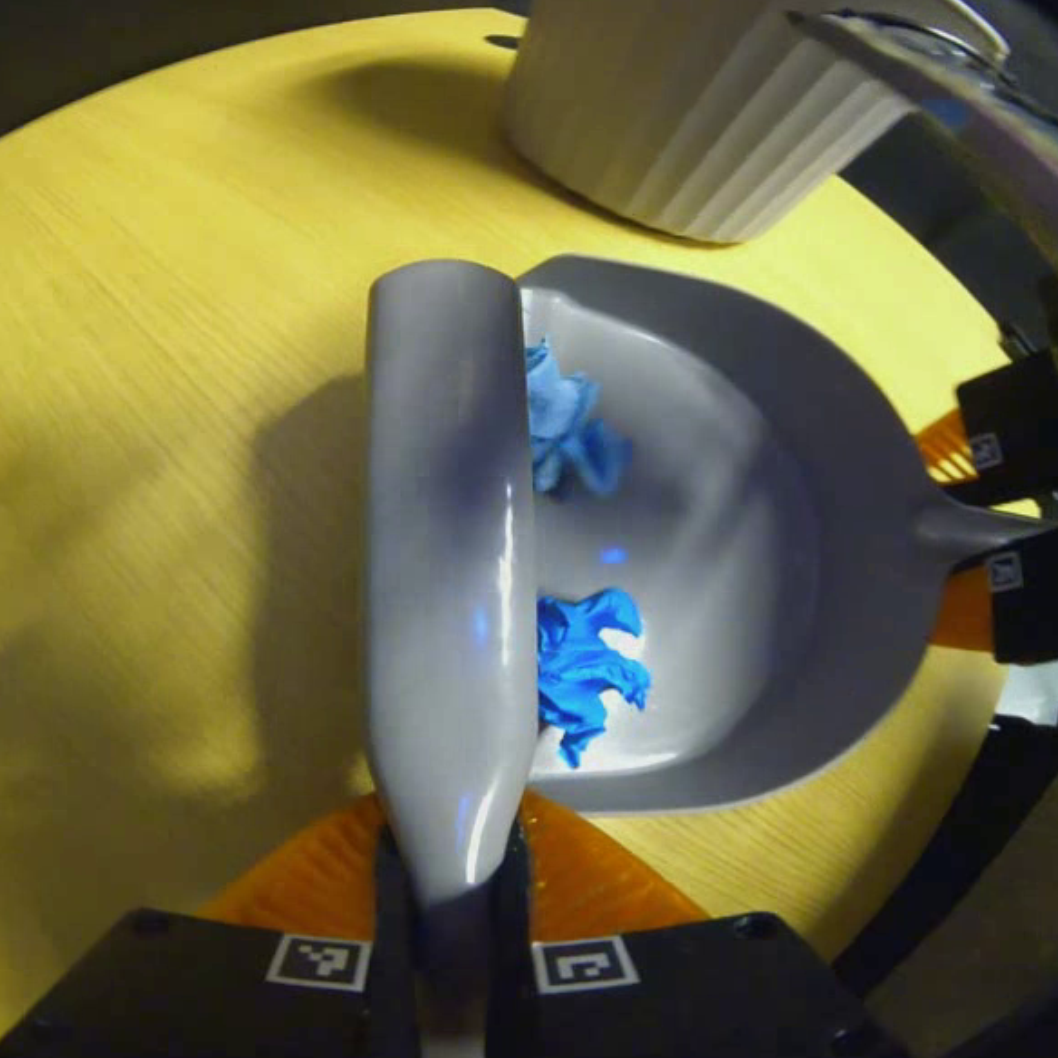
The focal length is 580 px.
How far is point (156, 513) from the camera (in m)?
0.180
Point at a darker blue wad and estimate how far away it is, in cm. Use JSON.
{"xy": [586, 665], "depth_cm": 17.4}
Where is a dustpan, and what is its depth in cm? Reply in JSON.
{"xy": [749, 538], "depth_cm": 20.0}
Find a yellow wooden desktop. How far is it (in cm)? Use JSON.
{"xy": [24, 502], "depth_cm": 17.3}
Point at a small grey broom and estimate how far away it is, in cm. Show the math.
Position in the image: (448, 557)
Endpoints: (366, 618), (532, 615)
Apparent size = √((532 - 366)² + (618 - 615)²) = 166 px
Actual size ≈ 3.1 cm
Depth = focal length · actual size / apparent size = 580 · 3.1 / 166 = 10.8 cm
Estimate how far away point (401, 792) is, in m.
0.097
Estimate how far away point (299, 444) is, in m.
0.194
